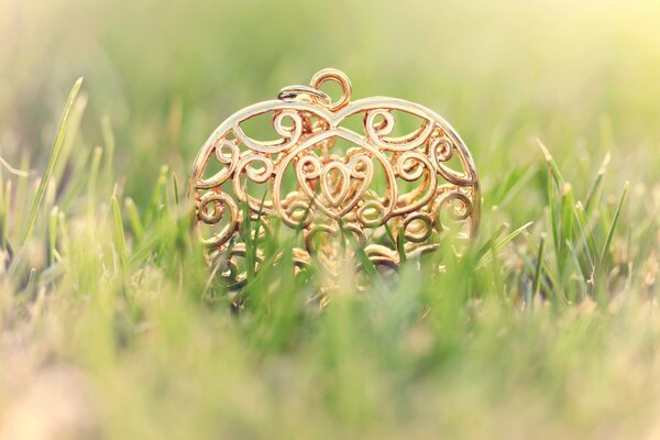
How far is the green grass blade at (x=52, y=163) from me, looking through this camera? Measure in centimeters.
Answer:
20.5
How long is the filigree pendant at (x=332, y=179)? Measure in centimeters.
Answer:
3.8
